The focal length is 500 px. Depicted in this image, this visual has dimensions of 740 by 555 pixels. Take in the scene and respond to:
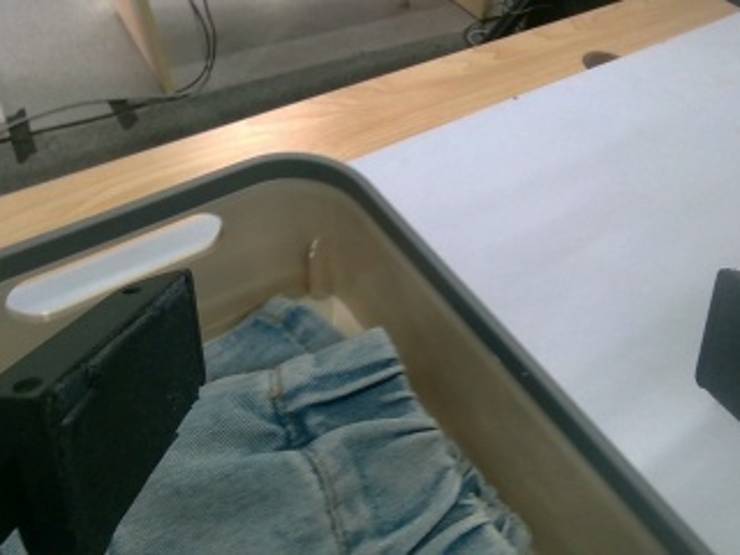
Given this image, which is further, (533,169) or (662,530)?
(533,169)

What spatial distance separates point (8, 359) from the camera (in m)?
0.204

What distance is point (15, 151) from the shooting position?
135.8 cm

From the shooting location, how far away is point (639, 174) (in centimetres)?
35.5

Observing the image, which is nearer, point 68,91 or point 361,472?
point 361,472

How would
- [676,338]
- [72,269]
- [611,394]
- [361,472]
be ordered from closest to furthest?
[361,472] → [72,269] → [611,394] → [676,338]

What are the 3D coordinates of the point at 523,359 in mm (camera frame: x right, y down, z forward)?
(50, 27, 161)

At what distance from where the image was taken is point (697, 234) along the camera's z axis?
0.323 m

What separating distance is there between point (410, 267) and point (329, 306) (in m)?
0.089

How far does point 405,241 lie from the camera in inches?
7.62

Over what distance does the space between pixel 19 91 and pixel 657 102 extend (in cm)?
172.7

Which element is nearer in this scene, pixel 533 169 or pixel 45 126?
pixel 533 169

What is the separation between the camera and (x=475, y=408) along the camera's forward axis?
19.5cm

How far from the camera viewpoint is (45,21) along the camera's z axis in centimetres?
173.7

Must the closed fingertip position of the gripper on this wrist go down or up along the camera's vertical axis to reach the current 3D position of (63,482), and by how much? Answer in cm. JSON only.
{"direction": "down", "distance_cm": 2.2}

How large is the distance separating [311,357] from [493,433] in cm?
7.6

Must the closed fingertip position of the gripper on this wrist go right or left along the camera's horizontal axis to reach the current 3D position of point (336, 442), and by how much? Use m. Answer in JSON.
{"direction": "left", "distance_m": 0.026}

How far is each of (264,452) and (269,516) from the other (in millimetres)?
20

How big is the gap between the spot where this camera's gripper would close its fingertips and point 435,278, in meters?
0.075

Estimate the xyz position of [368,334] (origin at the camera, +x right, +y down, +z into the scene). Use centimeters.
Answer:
(0.0, 2.2, 19.4)

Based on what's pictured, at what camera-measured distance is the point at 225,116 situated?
1.466m

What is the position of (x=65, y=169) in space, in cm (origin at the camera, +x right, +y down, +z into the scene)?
(-77.8, -27.6, 132.3)

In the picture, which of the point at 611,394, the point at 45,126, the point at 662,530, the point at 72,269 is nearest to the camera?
the point at 662,530

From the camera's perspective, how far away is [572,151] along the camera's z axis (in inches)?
14.50

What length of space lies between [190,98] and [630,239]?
1475 mm

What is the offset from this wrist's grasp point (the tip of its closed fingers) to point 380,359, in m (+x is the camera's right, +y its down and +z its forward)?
(-0.012, 0.028, 0.073)

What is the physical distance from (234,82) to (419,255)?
1.562 m
